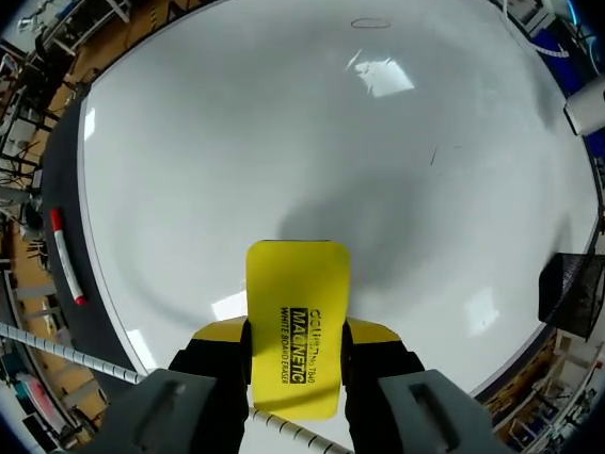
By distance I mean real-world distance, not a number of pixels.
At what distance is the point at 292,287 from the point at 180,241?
0.371 ft

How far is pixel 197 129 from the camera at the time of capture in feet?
0.53

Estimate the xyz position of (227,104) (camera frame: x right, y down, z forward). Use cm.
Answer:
(-6.2, -10.3, 16.2)

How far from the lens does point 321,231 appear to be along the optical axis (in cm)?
15.6

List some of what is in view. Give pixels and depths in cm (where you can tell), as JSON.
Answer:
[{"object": "holder", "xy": [571, 291]}, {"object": "eraser", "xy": [298, 325], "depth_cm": 9.3}]

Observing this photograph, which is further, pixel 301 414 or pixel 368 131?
pixel 368 131

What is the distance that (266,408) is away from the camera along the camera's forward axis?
88 millimetres

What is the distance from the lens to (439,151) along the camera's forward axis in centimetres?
15.5

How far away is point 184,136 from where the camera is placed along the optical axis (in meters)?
0.16

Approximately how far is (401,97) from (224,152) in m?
0.16

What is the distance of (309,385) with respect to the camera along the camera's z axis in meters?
0.09

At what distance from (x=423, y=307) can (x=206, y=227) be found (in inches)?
7.05

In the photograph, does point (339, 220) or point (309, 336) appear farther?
point (339, 220)

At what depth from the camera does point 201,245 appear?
0.519 feet

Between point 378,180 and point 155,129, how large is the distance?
202 mm

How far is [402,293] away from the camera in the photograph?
0.500 ft

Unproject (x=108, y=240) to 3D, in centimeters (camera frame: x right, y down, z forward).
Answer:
(-19.3, 1.4, 16.2)
